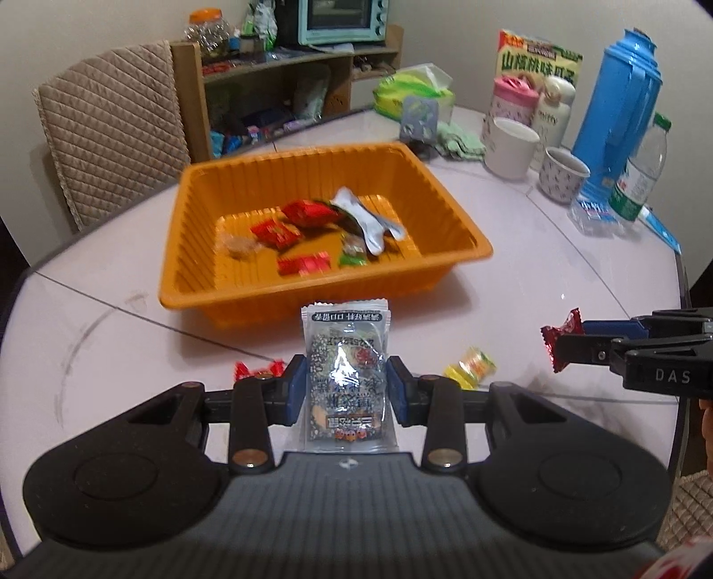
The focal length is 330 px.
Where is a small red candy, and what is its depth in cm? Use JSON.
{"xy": [305, 214], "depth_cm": 34.4}
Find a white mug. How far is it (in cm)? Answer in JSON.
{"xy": [513, 141], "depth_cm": 44.4}
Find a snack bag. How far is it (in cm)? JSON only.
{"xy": [523, 57], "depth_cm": 50.5}
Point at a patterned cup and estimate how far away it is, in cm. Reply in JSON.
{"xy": [563, 173], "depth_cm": 42.8}
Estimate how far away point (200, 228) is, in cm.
32.1
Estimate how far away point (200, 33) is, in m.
0.76
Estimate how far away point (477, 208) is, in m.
0.43
